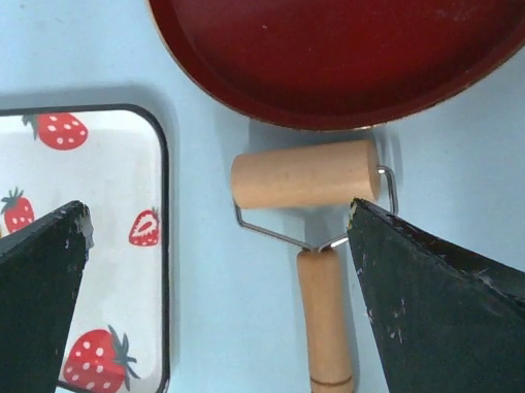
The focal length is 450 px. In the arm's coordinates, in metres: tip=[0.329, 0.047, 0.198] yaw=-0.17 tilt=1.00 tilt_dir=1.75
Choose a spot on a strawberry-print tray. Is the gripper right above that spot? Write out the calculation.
Strawberry-print tray: at (10, 162)
Where the gripper would land: (328, 192)
Error right in the picture ≈ -0.343 m
Error up in the picture ≈ 0.023 m
Picture right, in the arm's axes = (cos(yaw), sin(yaw)) = (cos(-0.17), sin(-0.17)) = (0.986, -0.169)
Picture up, in the arm's axes = (-sin(yaw), cos(yaw)) = (0.169, 0.986)
Move = error right * picture right + error up * picture up = -0.343 * (0.986, -0.169) + 0.023 * (0.169, 0.986) = (-0.334, 0.081) m
Target = tip + move = (0.329, 0.047) + (-0.334, 0.081) = (-0.005, 0.128) m
Length of the move = sqrt((-0.334)^2 + 0.081^2) = 0.344 m
Lined up (within 0.02 m)? 0.344 >= 0.02, so no
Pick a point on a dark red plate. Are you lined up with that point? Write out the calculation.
Dark red plate: at (335, 25)
Where the gripper would land: (328, 192)
Error right in the picture ≈ -0.001 m
Error up in the picture ≈ 0.112 m
Picture right, in the arm's axes = (cos(yaw), sin(yaw)) = (cos(-0.17), sin(-0.17)) = (0.986, -0.169)
Picture up, in the arm's axes = (-sin(yaw), cos(yaw)) = (0.169, 0.986)
Move = error right * picture right + error up * picture up = -0.001 * (0.986, -0.169) + 0.112 * (0.169, 0.986) = (0.018, 0.111) m
Target = tip + move = (0.329, 0.047) + (0.018, 0.111) = (0.347, 0.158) m
Length of the move = sqrt(0.018^2 + 0.111^2) = 0.112 m
Lined up (within 0.02 m)? 0.112 >= 0.02, so no
